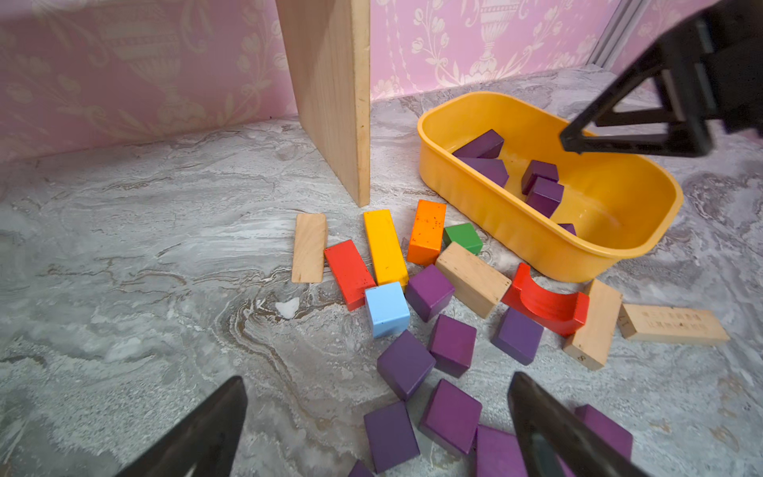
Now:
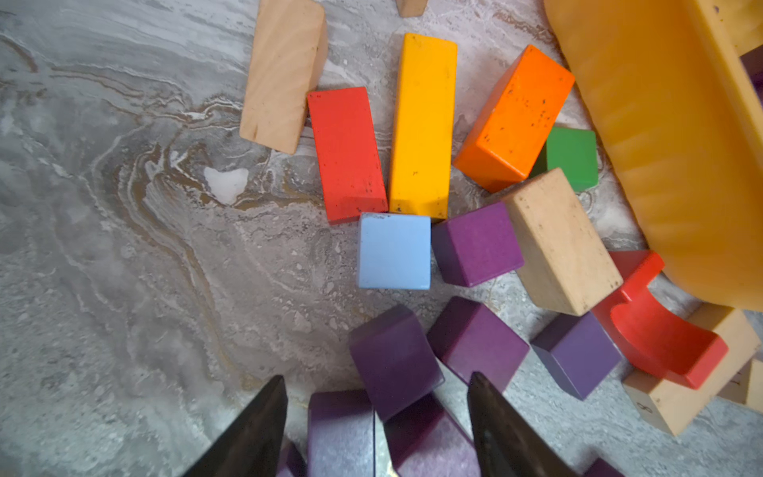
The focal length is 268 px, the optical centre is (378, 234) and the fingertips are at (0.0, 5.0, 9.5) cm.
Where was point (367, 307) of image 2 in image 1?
[383, 351]
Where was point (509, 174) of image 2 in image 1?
[431, 252]
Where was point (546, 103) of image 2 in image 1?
[436, 218]
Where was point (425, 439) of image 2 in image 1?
[435, 398]
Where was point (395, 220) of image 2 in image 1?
[381, 287]
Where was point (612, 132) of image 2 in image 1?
[478, 219]
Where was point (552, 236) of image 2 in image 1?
[463, 271]
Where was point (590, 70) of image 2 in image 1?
[454, 199]
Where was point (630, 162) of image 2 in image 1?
[493, 229]
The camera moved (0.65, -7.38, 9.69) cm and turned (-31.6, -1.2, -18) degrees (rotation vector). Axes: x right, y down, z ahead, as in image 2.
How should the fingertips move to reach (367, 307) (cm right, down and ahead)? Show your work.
Same point in image 1: (383, 351)
Lens distortion: small
Corrected for the turn = (383, 351) rotated by (31.6, 1.2, 18) degrees = (377, 196)
Shift in y = 196 - 307 = -111 px
Pixels from centre = 196 - 234 = -38 px
Depth = (focal length * move down - pixels from centre * move ahead) / shift = (268 * (-7.38) - (-38) * 9.69) / (-111) = (-1977.84 - (-368.22)) / (-111) = -1609.62 / (-111) = 14.5 cm
Right of the camera ≈ -0.6 cm
Down from the camera ≈ 3.7 cm
Offset = (right, down, depth) - fingertips = (-0.6, 3.7, 14.5) - (0.0, 5.0, 9.5) = (-0.6, -1.3, 5.0) cm
Is that point where the fingertips would close? no
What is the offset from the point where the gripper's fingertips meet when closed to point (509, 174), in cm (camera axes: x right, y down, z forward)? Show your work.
Same point in image 1: (431, 252)
Lens distortion: small, but non-square pixels can throw off triangulation
Estimated depth ≈ 12.8 cm
Right of the camera ≈ 6.2 cm
Down from the camera ≈ -2.7 cm
Offset = (right, down, depth) - fingertips = (6.2, -2.7, 12.8) - (0.0, 5.0, 9.5) = (6.2, -7.7, 3.3) cm
Is that point where the fingertips would close? no
